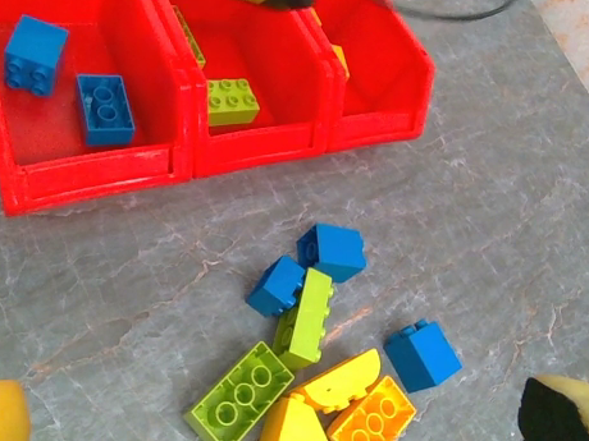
So that the arms' paths don't cross, which object should the left-hand arm in the image handle, the long lime green brick seen at 242,395 or the blue lego seen at 35,46? -> the blue lego
To move the view from the blue lego seen at 35,46 over to the long lime green brick seen at 242,395, should the camera pan left or right? -> right
